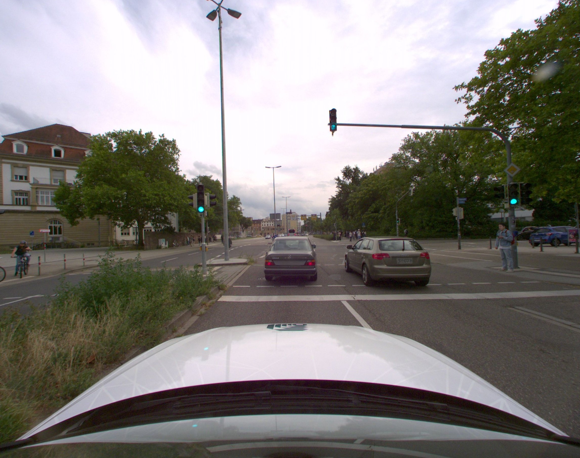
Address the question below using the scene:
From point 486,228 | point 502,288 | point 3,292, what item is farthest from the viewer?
point 486,228

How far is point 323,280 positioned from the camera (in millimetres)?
7768

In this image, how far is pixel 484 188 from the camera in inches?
1309

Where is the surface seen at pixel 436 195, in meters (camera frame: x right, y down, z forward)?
(21.37, -4.90, 36.43)

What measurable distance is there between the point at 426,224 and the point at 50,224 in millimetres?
61761

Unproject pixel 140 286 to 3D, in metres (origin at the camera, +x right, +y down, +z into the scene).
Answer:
(-2.65, 1.01, 4.25)

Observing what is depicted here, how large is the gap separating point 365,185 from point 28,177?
59.4 m

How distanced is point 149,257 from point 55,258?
7667mm

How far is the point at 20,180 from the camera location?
42.2m

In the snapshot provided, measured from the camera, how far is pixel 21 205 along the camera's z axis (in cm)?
3583

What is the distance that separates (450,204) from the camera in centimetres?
3464

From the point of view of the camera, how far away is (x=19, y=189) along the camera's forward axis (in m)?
38.0

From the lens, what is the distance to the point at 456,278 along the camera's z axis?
316 inches

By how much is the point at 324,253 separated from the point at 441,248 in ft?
32.6

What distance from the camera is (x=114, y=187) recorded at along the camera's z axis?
29.3 meters

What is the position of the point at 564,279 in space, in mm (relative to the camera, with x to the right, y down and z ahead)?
(7851, 1424, 7214)

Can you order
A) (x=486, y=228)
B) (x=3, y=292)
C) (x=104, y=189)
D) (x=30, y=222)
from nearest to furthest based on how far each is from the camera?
(x=3, y=292)
(x=104, y=189)
(x=486, y=228)
(x=30, y=222)

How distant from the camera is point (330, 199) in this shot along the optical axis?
6811 cm

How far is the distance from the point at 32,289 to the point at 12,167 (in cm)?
4722

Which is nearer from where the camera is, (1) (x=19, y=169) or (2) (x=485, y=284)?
(2) (x=485, y=284)

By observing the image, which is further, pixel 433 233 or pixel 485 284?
pixel 433 233

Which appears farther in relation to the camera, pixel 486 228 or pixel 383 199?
pixel 383 199

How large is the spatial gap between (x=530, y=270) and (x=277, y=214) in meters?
32.9
